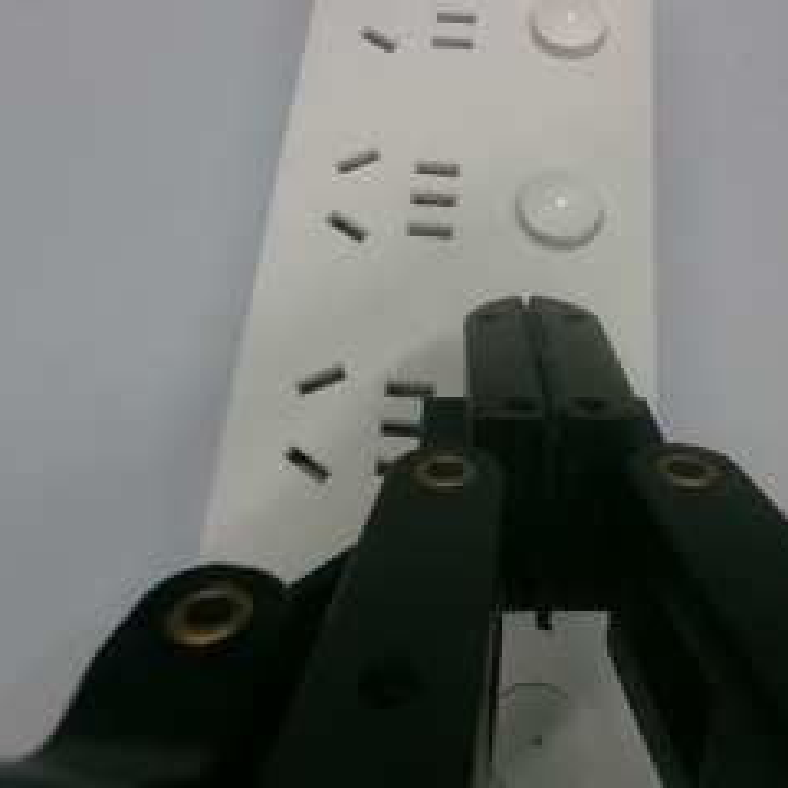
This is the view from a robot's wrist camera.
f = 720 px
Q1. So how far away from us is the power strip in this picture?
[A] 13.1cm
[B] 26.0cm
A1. [A]

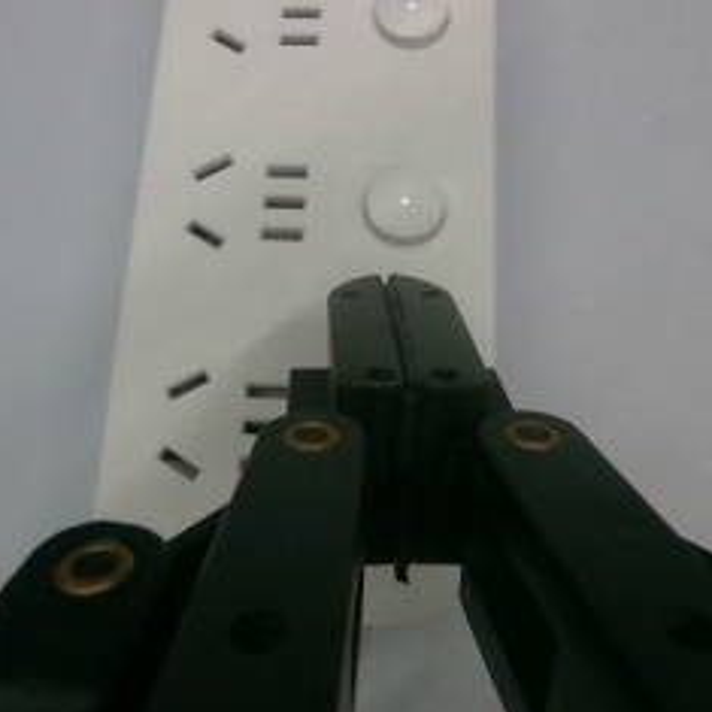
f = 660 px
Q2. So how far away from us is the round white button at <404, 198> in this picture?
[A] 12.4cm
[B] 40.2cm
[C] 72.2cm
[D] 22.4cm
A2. [A]

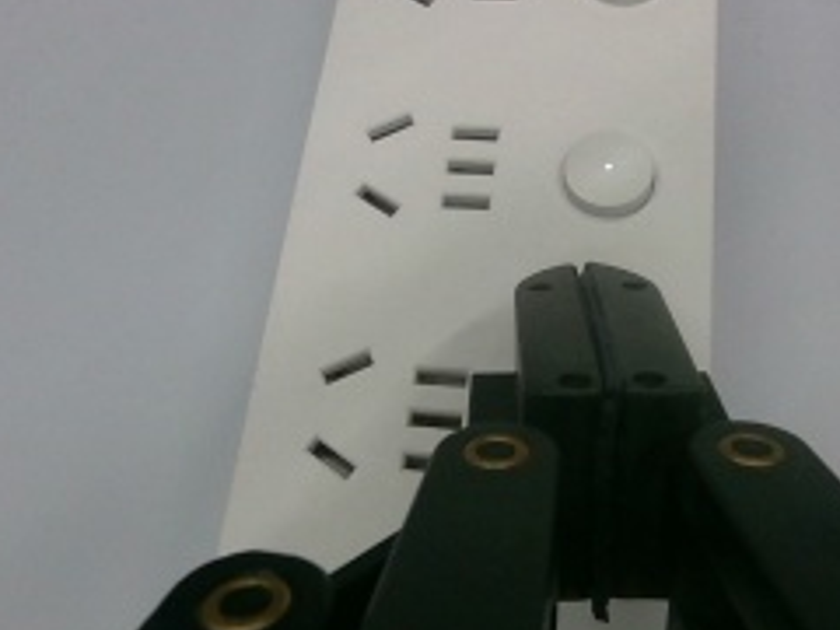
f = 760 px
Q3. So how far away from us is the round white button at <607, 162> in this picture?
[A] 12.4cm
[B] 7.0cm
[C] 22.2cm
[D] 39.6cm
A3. [A]

